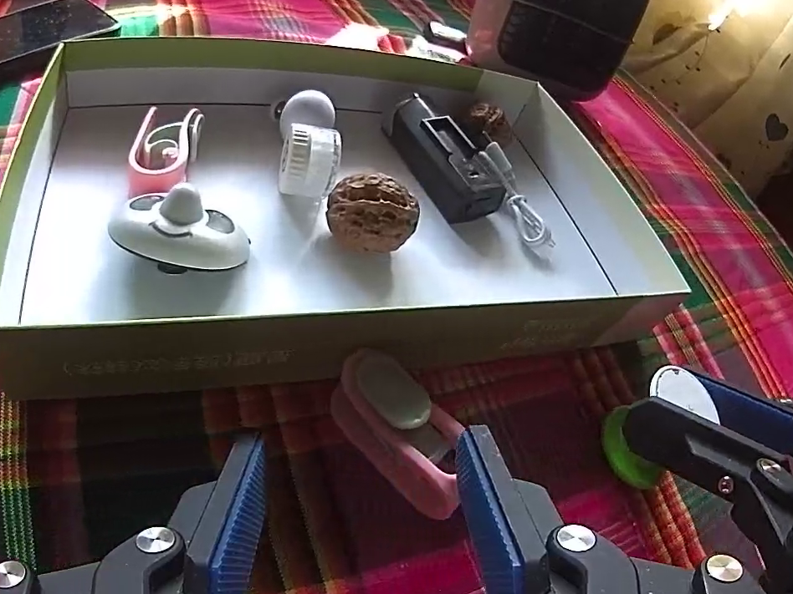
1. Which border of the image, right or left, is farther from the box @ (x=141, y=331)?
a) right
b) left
a
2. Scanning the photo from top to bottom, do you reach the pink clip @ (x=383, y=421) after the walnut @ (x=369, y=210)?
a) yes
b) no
a
